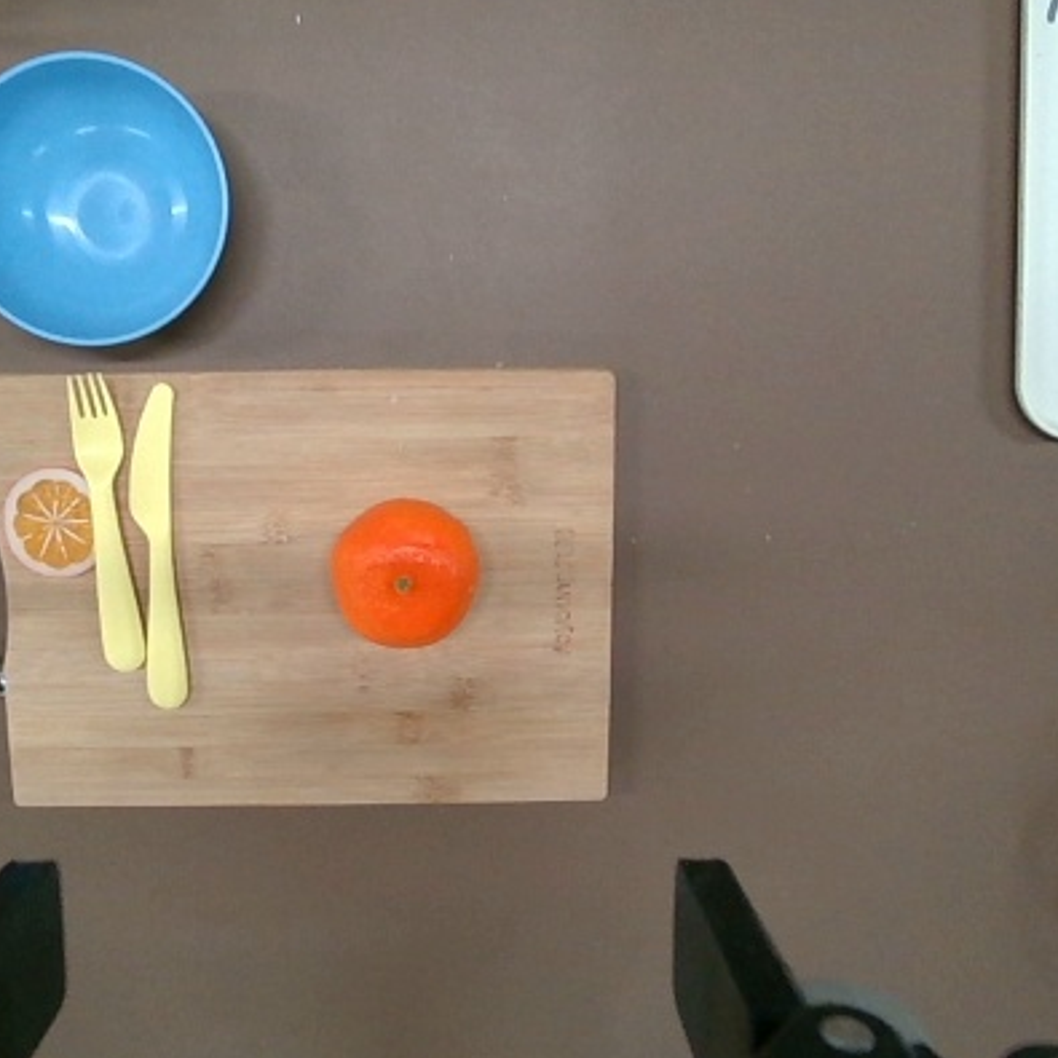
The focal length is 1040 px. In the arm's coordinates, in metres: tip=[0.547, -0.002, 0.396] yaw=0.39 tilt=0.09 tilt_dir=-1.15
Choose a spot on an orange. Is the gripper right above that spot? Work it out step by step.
Orange: pixel (408, 566)
Going straight down, the gripper lands at: (415, 477)
Gap right in the picture: about -0.004 m
Gap up in the picture: about -0.033 m
Picture right, in the arm's axes = (cos(yaw), sin(yaw)) = (cos(0.39), sin(0.39)) = (0.925, 0.380)
Picture up, in the arm's axes = (-sin(yaw), cos(yaw)) = (-0.380, 0.925)
Move = gap right * picture right + gap up * picture up = -0.004 * (0.925, 0.380) + (-0.033) * (-0.380, 0.925) = (0.009, -0.032) m
Goal = tip + move = (0.547, -0.002) + (0.009, -0.032) = (0.556, -0.034) m
Distance to move = sqrt(0.009^2 + (-0.032)^2) = 0.033 m
Lined up (within 0.02 m)? 0.033 >= 0.02, so no
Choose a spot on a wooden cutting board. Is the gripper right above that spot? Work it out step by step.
Wooden cutting board: pixel (306, 713)
Going straight down, the gripper lands at: (415, 477)
Gap right in the picture: about -0.063 m
Gap up in the picture: about -0.129 m
Picture right, in the arm's axes = (cos(yaw), sin(yaw)) = (cos(0.39), sin(0.39)) = (0.925, 0.380)
Picture up, in the arm's axes = (-sin(yaw), cos(yaw)) = (-0.380, 0.925)
Move = gap right * picture right + gap up * picture up = -0.063 * (0.925, 0.380) + (-0.129) * (-0.380, 0.925) = (-0.009, -0.143) m
Goal = tip + move = (0.547, -0.002) + (-0.009, -0.143) = (0.538, -0.145) m
Distance to move = sqrt((-0.009)^2 + (-0.143)^2) = 0.143 m
Lined up (within 0.02 m)? 0.143 >= 0.02, so no
